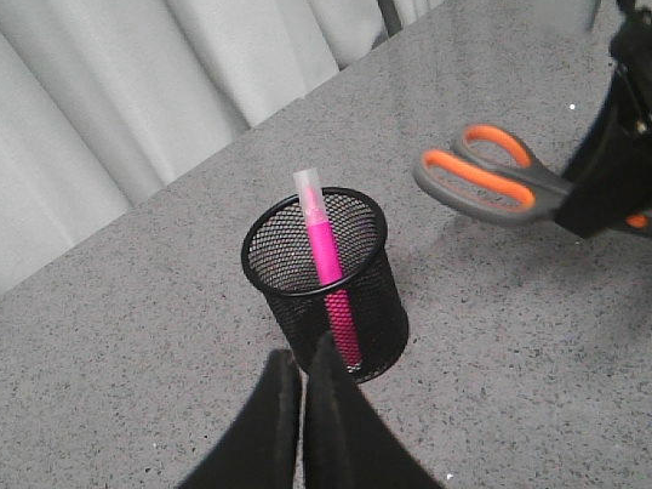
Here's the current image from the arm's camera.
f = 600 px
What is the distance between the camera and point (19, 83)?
approx. 18.6 inches
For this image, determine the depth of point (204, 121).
approx. 23.8 inches
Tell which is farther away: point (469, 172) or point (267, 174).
point (267, 174)
